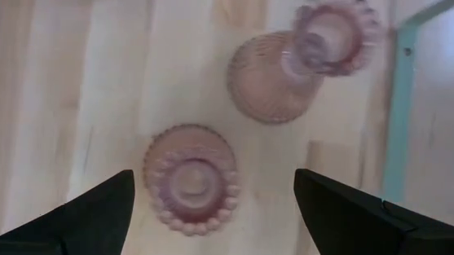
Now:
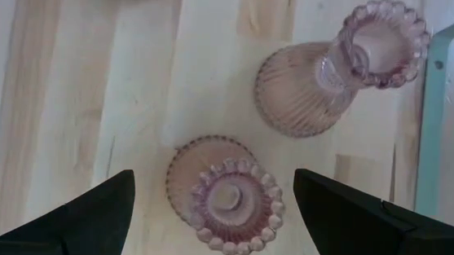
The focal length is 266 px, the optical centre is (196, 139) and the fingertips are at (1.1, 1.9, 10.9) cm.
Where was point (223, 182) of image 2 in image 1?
[185, 168]
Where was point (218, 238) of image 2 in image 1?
[179, 219]
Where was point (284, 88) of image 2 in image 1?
[253, 77]
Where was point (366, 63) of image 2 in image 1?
[324, 52]
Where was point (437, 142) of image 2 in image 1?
[404, 127]
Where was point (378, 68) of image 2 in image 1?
[336, 56]
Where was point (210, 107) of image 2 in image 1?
[185, 94]
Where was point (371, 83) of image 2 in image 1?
[323, 71]
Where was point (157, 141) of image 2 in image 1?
[134, 130]
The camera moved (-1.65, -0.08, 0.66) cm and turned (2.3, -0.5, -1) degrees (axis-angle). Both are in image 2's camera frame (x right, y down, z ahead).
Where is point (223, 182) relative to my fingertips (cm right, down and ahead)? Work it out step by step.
Match in image 1: (185, 168)
Lens distortion: small
Without the rotation = (185, 168) rotated by (-2.3, 0.5, 1) degrees = (187, 179)
Parallax in x = 187 − 223 = -36 px
Pixels from centre = 187 − 196 = -9 px
Depth = (focal length × move right − pixels from centre × move ahead) ÷ parallax = (266 × (-1.65) − (-9) × 0.66) ÷ (-36) = (-438.9 − (-5.94)) ÷ (-36) = -432.96 ÷ (-36) = 12.0 cm
Right of the camera = (x − centre x) × depth ÷ focal length = (223 − 196) × 12.0 ÷ 266 = 1.2 cm
Down from the camera = (y − centre y) × depth ÷ focal length = (182 − 139) × 12.0 ÷ 266 = 1.9 cm
Offset = (right, down, depth) − fingertips = (1.2, 1.9, 12.0) − (1.1, 1.9, 10.9) = (0.1, 0.0, 1.1) cm
Between the fingers? maybe
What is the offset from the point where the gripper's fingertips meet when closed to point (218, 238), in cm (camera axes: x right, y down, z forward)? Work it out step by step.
Match in image 1: (179, 219)
Lens distortion: small
Without the rotation = (179, 219) rotated by (-2.3, 0.5, 1) degrees = (180, 230)
Parallax in x = 180 − 218 = -38 px
Pixels from centre = 180 − 196 = -16 px
Depth = (focal length × move right − pixels from centre × move ahead) ÷ parallax = (266 × (-1.65) − (-16) × 0.66) ÷ (-38) = (-438.9 − (-10.56)) ÷ (-38) = -428.34 ÷ (-38) = 11.3 cm
Right of the camera = (x − centre x) × depth ÷ focal length = (218 − 196) × 11.3 ÷ 266 = 0.9 cm
Down from the camera = (y − centre y) × depth ÷ focal length = (238 − 139) × 11.3 ÷ 266 = 4.2 cm
Offset = (right, down, depth) − fingertips = (0.9, 4.2, 11.3) − (1.1, 1.9, 10.9) = (-0.2, 2.3, 0.4) cm
Between the fingers? no
